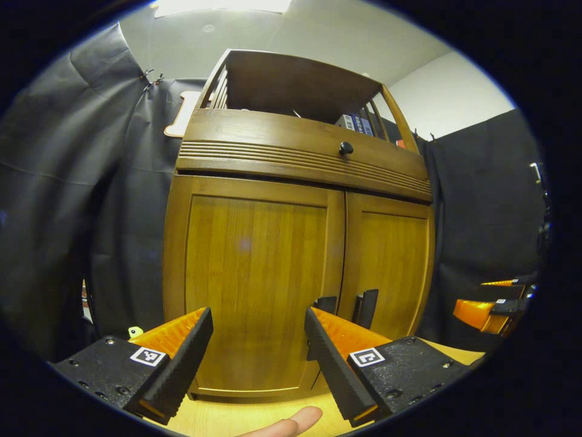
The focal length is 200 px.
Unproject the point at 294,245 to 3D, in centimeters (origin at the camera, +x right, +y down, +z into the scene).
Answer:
(0.6, 4.4, 27.5)

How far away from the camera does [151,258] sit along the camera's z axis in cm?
52.7

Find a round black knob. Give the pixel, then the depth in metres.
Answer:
(346,148), 0.304 metres

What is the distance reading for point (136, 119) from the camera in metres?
0.494

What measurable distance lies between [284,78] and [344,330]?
74.9cm

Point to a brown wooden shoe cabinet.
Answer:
(298, 182)

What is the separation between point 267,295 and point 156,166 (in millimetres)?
645

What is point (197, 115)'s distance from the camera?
10.34 inches

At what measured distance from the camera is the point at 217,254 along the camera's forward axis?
241mm

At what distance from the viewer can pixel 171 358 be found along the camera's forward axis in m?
0.057

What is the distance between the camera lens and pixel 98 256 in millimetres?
363

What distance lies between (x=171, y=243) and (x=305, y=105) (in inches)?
28.88

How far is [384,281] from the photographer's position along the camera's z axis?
1.015 ft

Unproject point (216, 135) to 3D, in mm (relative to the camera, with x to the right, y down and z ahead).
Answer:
(-111, -150, 263)

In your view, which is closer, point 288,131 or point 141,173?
point 288,131

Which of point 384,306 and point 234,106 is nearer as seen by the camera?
point 384,306

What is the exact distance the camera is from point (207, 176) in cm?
25.3

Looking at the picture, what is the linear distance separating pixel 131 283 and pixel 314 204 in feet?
2.238

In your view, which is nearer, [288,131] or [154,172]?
[288,131]
